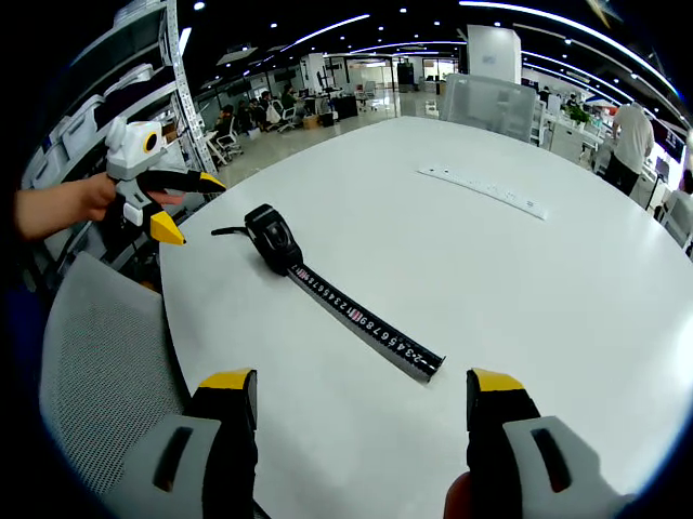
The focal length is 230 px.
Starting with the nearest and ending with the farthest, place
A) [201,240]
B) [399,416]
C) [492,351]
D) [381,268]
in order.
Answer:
[399,416] < [492,351] < [381,268] < [201,240]

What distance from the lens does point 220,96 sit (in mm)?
4070

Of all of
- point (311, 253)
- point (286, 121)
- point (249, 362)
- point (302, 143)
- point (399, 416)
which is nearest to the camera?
point (399, 416)

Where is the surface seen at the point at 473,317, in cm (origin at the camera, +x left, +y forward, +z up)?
(-13.1, 22.6, -5.8)

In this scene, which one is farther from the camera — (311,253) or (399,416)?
(311,253)

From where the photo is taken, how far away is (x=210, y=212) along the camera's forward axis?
513mm

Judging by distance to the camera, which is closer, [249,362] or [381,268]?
[249,362]

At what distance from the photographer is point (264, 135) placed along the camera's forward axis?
4579 mm

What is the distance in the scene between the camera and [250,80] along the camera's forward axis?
13.717 feet

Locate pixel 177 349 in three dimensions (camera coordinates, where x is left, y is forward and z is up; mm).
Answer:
(256, 241, -122)

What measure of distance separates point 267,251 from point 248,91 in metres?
6.709

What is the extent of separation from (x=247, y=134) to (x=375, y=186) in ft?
19.181

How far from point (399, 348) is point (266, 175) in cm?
60.0

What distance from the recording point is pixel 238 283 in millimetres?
314

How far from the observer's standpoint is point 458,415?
16.0 centimetres

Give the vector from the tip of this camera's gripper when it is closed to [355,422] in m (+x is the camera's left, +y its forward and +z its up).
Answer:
(0.003, 0.047, -0.080)

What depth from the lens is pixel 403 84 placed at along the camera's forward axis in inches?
189.88

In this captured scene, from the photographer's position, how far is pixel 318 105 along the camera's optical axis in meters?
4.005

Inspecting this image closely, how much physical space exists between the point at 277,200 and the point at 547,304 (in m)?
0.522

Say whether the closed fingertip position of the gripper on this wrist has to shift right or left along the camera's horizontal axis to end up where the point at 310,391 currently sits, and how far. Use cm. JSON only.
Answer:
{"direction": "left", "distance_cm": 4.7}

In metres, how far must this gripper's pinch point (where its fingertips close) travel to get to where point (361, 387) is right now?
0.089

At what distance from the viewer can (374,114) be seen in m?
4.310

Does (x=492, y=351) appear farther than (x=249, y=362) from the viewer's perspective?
No

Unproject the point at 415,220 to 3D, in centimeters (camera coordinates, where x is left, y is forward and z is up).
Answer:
(-9.7, 35.4, 7.2)

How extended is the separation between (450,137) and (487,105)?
39.0 cm

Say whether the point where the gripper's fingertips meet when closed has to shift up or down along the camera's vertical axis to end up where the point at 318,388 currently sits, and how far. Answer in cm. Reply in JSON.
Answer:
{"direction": "down", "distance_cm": 5.9}

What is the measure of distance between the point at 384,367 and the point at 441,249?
0.587 ft
